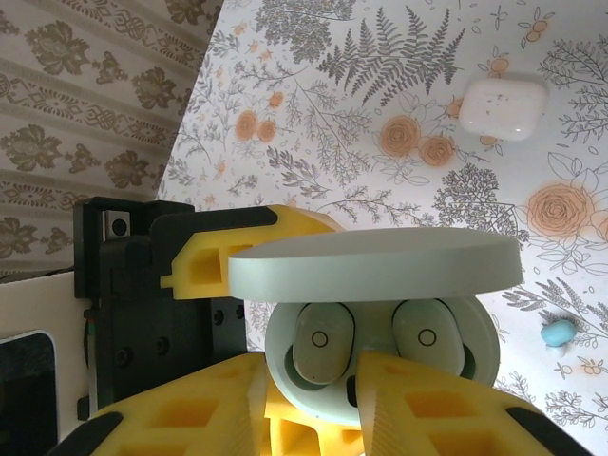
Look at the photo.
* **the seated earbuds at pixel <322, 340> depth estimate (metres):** 0.09
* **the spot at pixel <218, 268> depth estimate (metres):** 0.11
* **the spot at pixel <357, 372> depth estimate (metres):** 0.09
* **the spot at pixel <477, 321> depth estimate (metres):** 0.09
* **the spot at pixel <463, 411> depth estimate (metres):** 0.07
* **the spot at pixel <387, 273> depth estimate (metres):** 0.06
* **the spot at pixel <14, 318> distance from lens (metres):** 0.10
